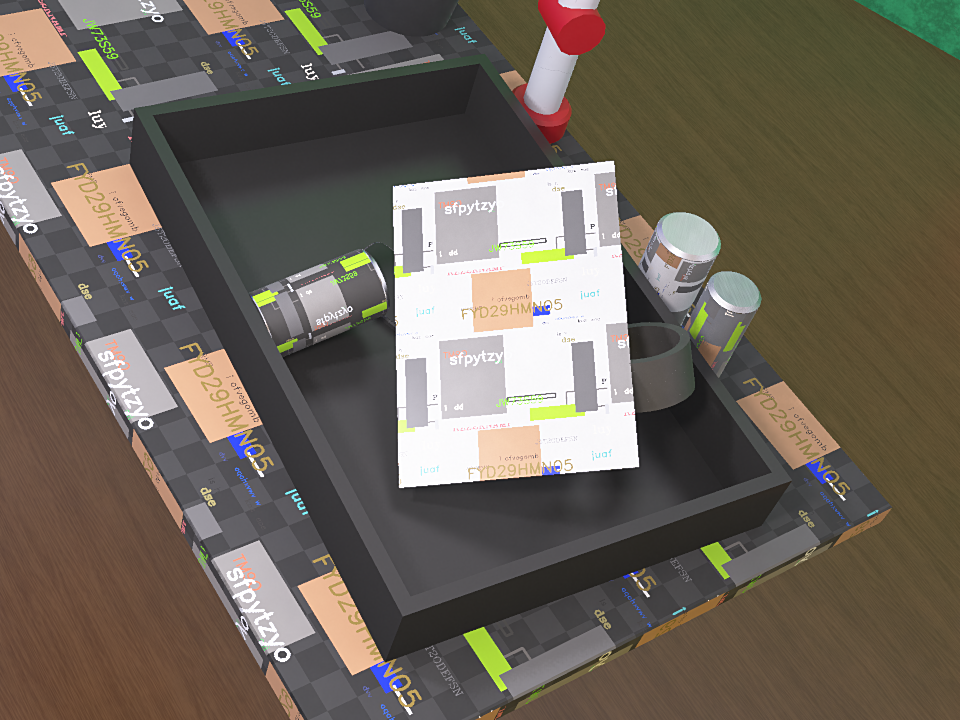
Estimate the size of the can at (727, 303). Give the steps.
Actual span ≈ 8.4 cm
Endpoints: (700, 352), (743, 275)
Apparent span = √((743 − 700)² + (352 − 275)²) = 88 px
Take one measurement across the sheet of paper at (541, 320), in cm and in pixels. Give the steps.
Actual span ≈ 20.9 cm
Endpoints: (396, 333), (626, 314)
Apparent span = √((626 − 396)² + (333 − 314)²) = 231 px
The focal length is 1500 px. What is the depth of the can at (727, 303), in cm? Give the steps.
Depth = focal length × actual span ÷ apparent span = 1500 × 8.4 ÷ 88 = 143.2 cm
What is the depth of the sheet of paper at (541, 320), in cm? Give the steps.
Depth = focal length × actual span ÷ apparent span = 1500 × 20.9 ÷ 231 = 135.7 cm
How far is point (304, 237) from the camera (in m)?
1.500
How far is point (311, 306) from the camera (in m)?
1.351
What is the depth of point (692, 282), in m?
1.469
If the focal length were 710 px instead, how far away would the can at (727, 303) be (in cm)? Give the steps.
Depth = focal length × actual span ÷ apparent span = 710 × 8.4 ÷ 88 = 67.8 cm
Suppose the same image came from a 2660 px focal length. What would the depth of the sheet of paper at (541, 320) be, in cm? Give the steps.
Depth = focal length × actual span ÷ apparent span = 2660 × 20.9 ÷ 231 = 240.7 cm
